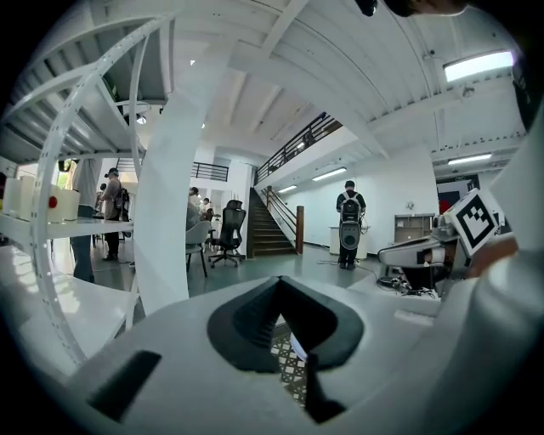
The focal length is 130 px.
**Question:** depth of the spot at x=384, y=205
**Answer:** Roughly 248.1 centimeters from the viewpoint.

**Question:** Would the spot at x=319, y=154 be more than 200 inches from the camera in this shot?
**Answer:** no

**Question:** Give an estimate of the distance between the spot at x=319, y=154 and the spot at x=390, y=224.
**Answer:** The distance is about 232.5 centimeters.

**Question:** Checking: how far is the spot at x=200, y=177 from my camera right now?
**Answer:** The camera is 538.0 centimeters from the spot at x=200, y=177.

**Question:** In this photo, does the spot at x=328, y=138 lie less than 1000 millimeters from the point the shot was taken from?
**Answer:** no

